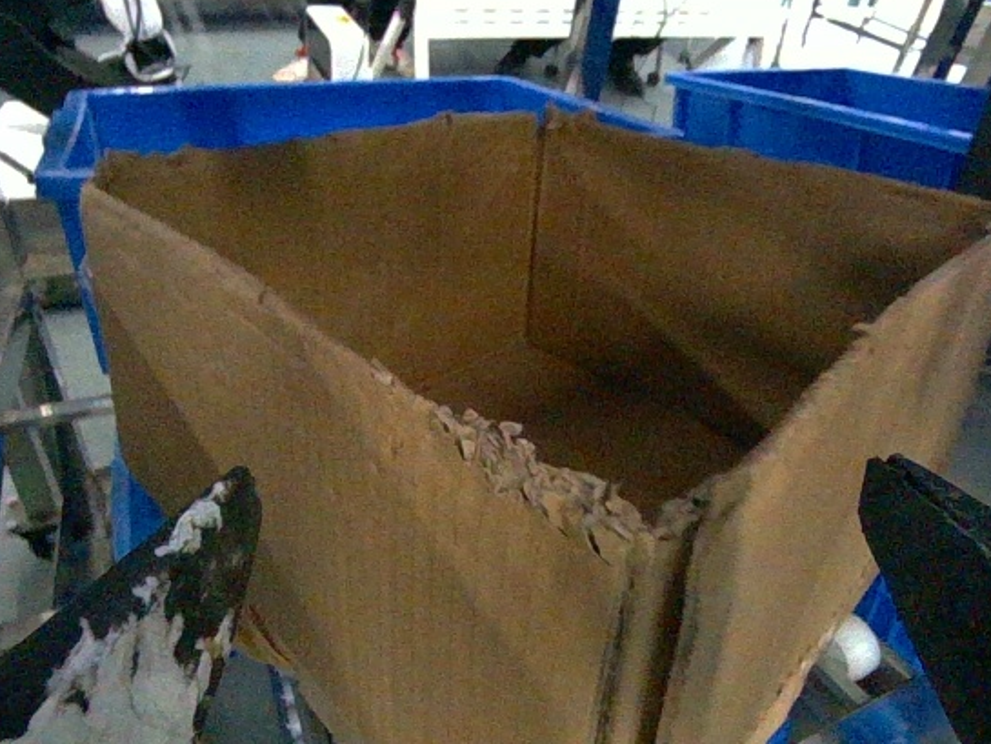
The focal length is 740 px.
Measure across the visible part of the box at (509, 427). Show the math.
True size ≈ 39.6 cm
Endpoints: (119, 427), (957, 427)
Size in the image = 957 − 119 = 838 px
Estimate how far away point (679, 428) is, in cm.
48.5
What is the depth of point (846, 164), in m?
0.734
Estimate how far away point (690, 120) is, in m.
0.923
